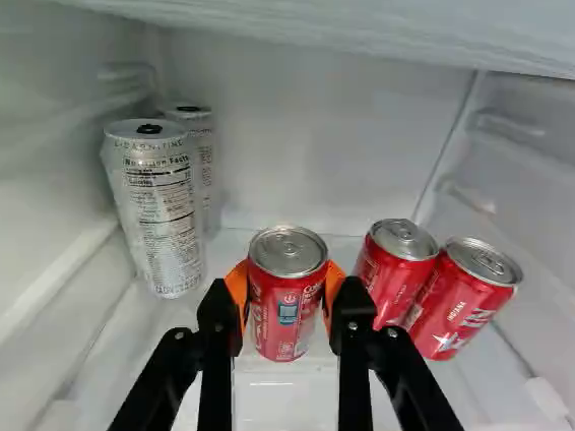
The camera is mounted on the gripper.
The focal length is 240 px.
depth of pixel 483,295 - 17.1 cm
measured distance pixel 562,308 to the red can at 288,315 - 24.6 cm
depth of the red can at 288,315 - 12.9 cm
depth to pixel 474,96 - 29.0 cm
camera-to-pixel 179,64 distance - 26.8 cm
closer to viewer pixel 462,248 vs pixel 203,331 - Pixel 203,331
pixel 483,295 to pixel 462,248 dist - 3.7 cm
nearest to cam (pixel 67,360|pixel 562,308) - Pixel 67,360
